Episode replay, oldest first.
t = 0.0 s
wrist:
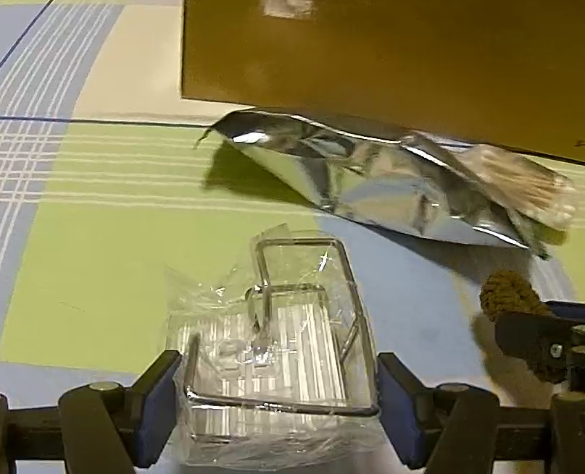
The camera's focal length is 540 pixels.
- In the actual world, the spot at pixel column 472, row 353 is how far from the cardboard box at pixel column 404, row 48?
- 7 in
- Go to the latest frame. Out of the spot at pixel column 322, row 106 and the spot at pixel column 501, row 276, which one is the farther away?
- the spot at pixel column 322, row 106
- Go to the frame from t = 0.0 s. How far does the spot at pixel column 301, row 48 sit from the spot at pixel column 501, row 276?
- 7 in
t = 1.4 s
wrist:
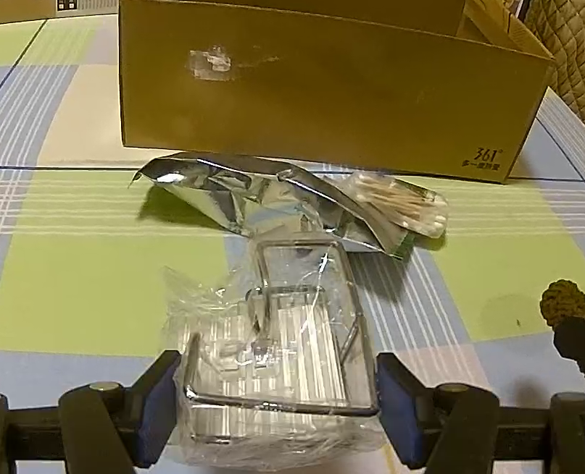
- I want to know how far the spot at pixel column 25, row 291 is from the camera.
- 12 in
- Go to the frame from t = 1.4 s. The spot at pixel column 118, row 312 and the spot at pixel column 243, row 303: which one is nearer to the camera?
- the spot at pixel column 243, row 303
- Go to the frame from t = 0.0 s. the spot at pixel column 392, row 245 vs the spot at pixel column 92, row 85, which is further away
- the spot at pixel column 92, row 85
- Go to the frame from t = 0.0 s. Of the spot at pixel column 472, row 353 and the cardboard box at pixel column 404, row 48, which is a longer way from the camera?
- the cardboard box at pixel column 404, row 48
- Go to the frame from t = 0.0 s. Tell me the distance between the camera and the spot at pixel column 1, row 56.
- 14 in
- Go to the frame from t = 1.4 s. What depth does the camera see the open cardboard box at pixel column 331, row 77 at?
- 15 in
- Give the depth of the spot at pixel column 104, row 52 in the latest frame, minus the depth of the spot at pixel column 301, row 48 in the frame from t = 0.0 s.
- 9 in
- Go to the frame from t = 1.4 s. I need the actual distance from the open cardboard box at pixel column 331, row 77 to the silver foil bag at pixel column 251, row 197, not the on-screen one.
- 4 in
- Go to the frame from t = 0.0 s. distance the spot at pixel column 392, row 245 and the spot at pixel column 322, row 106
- 4 in
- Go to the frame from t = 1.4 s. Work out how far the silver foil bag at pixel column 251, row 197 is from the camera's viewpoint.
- 13 in
